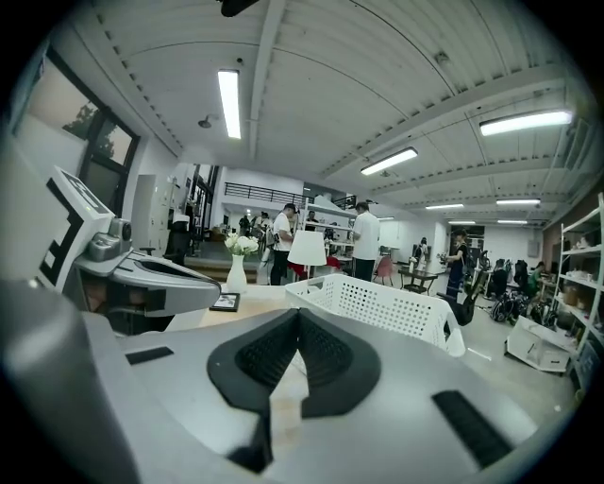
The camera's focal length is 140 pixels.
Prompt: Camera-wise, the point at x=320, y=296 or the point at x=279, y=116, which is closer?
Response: point at x=320, y=296

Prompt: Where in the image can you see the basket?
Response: x=377, y=306

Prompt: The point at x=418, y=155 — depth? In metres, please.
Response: 1.97

